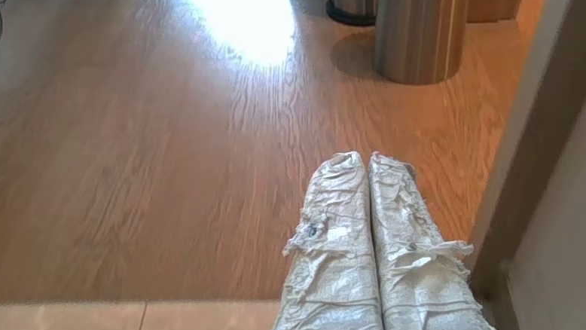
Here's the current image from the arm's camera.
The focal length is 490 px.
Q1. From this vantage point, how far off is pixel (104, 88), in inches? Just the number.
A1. 52.0

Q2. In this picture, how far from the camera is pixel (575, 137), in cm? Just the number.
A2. 52.8

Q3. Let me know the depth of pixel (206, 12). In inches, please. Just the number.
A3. 61.3

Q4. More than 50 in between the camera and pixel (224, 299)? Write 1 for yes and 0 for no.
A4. 0

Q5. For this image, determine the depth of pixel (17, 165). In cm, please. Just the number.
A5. 113.6

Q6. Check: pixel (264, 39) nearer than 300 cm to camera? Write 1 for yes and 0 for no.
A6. 1

